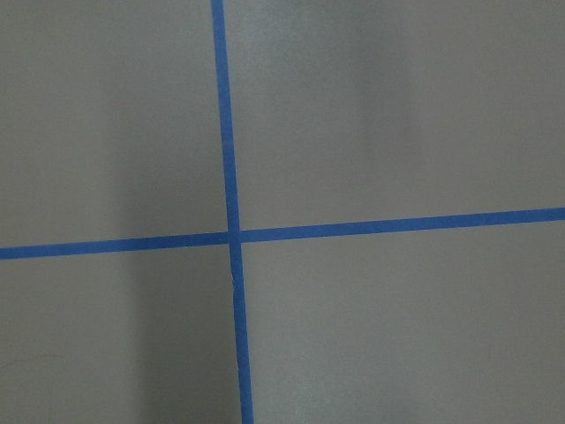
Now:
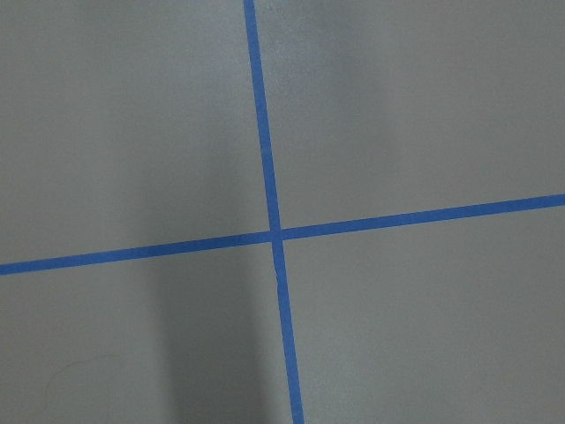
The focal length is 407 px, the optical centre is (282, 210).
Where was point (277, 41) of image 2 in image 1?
[245, 20]
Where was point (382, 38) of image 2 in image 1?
[363, 22]
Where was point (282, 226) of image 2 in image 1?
[242, 227]
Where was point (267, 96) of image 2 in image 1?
[232, 82]
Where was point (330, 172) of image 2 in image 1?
[296, 171]
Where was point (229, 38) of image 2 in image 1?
[191, 13]
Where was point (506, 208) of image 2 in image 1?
[484, 219]
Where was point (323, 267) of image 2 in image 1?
[283, 273]
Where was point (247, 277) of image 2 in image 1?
[201, 280]
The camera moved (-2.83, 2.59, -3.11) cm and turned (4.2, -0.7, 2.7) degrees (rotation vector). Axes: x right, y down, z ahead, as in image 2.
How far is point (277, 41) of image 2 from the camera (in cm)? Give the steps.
Match in image 1: (245, 20)
Lens distortion: small
With the camera's turn undone = (245, 20) rotated by (-4.2, 0.7, -2.7) degrees = (243, 57)
Disparity in x = 243 - 277 = -34 px
Pixels from centre = 243 - 282 = -39 px
Depth = (focal length * move right - pixels from centre * move ahead) / disparity = (407 * (-2.83) - (-39) * (-3.11)) / (-34) = (-1151.81 - 121.29) / (-34) = -1273.1 / (-34) = 37.4 cm
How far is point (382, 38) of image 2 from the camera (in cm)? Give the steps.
Match in image 1: (363, 22)
Lens distortion: small
With the camera's turn undone = (363, 22) rotated by (-4.2, 0.7, -2.7) degrees = (358, 53)
Disparity in x = 358 - 382 = -24 px
Pixels from centre = 358 - 282 = 76 px
Depth = (focal length * move right - pixels from centre * move ahead) / disparity = (407 * (-2.83) - 76 * (-3.11)) / (-24) = (-1151.81 - (-236.36)) / (-24) = -915.45 / (-24) = 38.1 cm
